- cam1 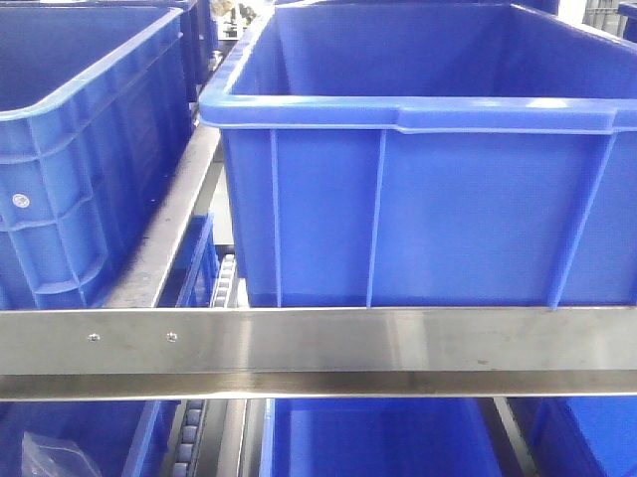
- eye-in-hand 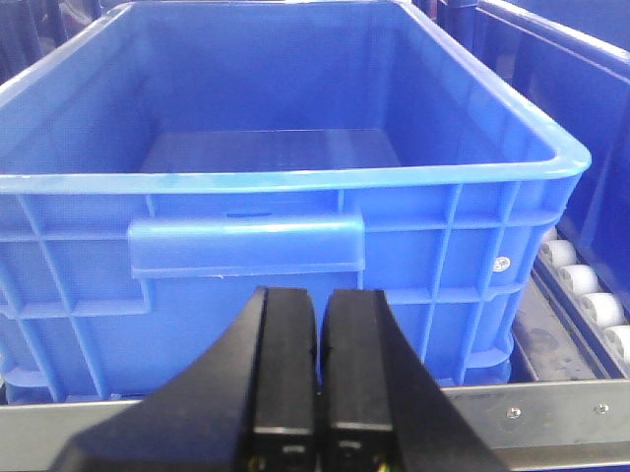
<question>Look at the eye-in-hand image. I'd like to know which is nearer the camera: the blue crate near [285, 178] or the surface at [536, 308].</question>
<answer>the blue crate near [285, 178]</answer>
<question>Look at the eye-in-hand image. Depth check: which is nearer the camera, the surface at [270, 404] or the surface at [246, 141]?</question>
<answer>the surface at [270, 404]</answer>
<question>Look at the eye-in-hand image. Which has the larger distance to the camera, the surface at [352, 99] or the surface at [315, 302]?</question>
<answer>the surface at [352, 99]</answer>
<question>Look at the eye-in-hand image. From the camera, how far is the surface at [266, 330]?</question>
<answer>~3.8 in</answer>
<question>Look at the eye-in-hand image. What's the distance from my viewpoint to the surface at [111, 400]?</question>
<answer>~10.7 in</answer>
